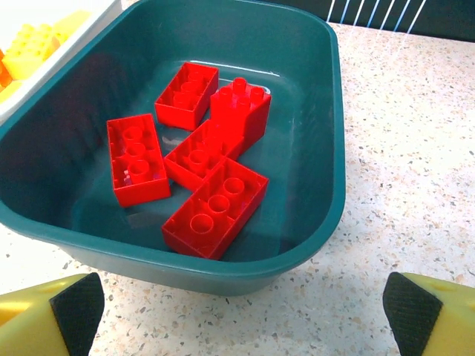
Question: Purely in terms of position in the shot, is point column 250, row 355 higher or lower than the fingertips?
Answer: lower

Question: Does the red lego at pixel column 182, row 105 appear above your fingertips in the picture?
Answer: yes

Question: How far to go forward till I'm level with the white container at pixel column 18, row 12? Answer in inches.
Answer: approx. 10.4 inches

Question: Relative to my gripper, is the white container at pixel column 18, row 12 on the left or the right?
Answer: left

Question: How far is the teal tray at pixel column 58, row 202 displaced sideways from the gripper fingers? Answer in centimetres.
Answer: left 11.1 centimetres

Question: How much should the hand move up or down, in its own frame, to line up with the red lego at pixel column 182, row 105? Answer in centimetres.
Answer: up 2.6 centimetres

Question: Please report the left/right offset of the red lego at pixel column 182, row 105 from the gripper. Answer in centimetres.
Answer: left 4.5 centimetres

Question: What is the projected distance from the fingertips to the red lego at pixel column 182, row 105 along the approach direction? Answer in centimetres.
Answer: approx. 15.6 centimetres

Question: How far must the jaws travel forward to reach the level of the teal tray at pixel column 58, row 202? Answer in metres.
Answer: approx. 0.082 metres

